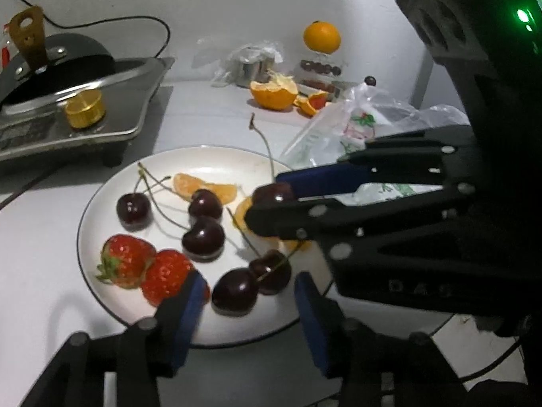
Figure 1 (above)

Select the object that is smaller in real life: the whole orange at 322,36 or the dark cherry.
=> The dark cherry
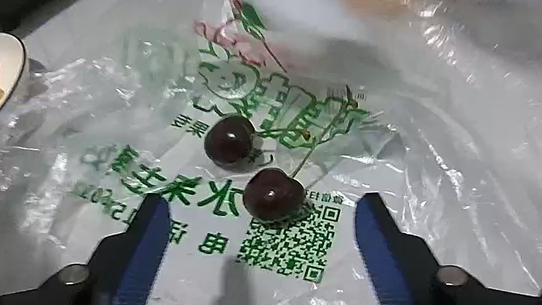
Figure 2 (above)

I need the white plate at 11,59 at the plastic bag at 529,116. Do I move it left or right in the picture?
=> Right
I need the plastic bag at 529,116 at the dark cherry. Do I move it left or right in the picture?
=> Left
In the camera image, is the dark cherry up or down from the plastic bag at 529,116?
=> Down
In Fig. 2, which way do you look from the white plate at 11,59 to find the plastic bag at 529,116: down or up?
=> Down
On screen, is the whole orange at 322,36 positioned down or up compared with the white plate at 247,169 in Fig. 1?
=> Up
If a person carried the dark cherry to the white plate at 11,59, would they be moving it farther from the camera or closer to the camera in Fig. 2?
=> Farther
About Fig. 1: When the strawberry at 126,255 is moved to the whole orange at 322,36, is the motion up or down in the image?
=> Up
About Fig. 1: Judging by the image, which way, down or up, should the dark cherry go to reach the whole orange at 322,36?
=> Up
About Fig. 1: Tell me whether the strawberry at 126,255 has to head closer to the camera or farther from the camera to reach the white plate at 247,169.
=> Farther
